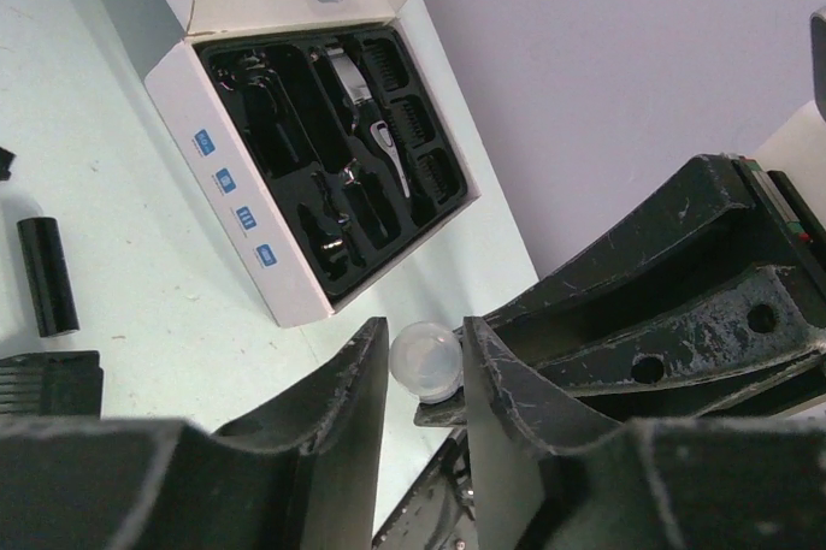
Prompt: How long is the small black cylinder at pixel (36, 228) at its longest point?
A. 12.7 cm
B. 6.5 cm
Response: B.

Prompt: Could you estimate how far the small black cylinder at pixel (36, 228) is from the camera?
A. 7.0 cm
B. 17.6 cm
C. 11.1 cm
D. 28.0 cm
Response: D.

